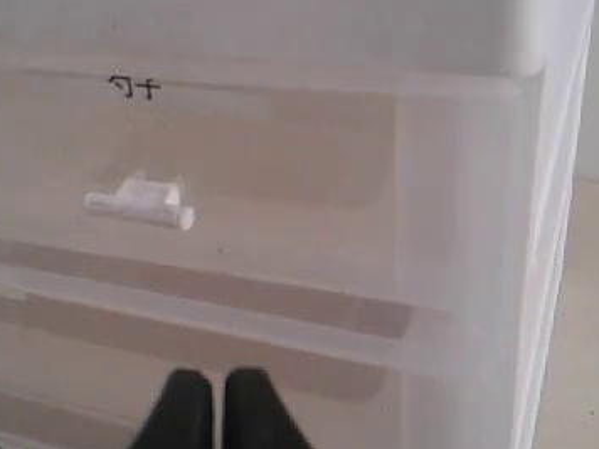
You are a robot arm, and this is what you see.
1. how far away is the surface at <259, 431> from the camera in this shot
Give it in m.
0.096 m.
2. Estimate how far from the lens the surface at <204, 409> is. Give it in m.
0.103 m.
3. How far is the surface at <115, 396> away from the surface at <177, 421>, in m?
0.320 m.
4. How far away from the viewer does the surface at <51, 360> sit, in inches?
16.7 in.
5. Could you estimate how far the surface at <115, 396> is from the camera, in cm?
40.3 cm.
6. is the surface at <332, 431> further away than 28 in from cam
No.
